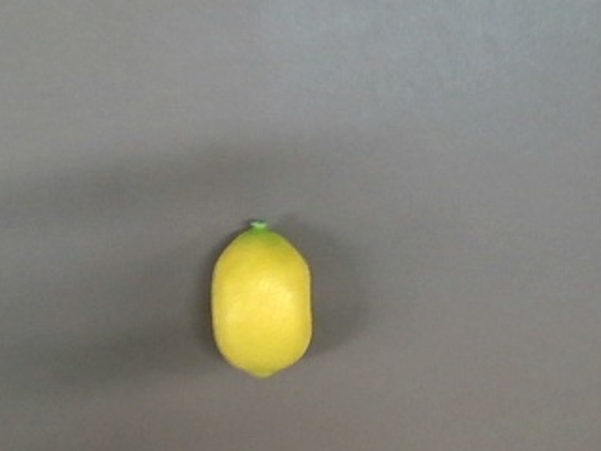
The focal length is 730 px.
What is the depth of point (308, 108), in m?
0.444
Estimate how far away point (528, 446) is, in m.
0.497
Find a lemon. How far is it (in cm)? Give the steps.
Pixel: (261, 277)
Endpoints: (261, 222), (261, 376)
Size in pixels = 376 - 222 = 154 px
True size ≈ 9.2 cm
Depth = focal length · true size / size in pixels = 730 · 9.2 / 154 = 43.6 cm
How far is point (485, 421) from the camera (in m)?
0.493
